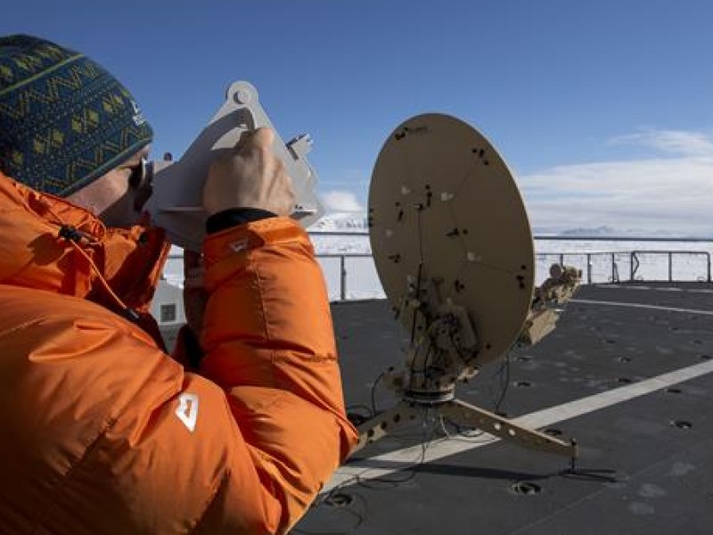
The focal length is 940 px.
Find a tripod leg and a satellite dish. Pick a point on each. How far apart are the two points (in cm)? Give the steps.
Tripod leg: at (504, 428), depth ≈ 410.7 cm
Satellite dish: at (451, 271), depth ≈ 414.8 cm
Offset in the image plane ≈ 72.2 cm
Depth offset = 414.8 − 410.7 = 4.1 cm
Straight-line distance = √(offset in the image plane² + depth offset²) = √(72.2² + 4.1²) = 72.3 cm
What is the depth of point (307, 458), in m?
1.867
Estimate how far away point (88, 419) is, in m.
1.717
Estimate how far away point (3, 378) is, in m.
1.702
